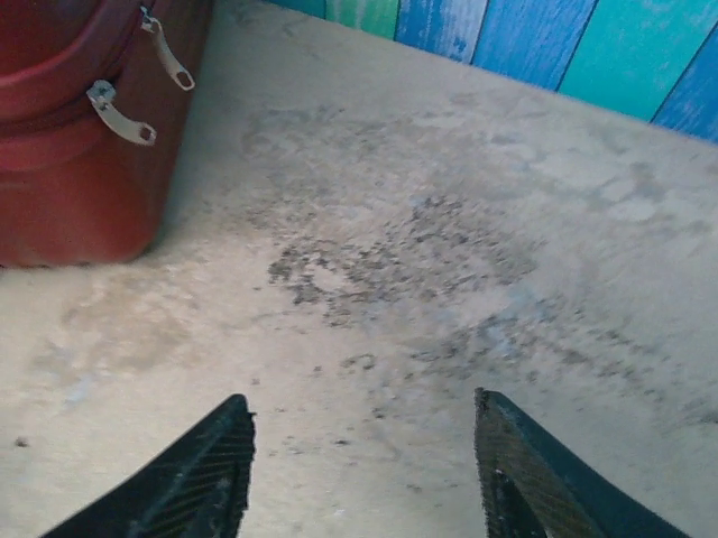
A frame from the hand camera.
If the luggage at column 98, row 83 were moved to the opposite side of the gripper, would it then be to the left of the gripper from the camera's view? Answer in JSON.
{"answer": "no"}
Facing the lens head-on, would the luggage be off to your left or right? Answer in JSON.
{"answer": "right"}
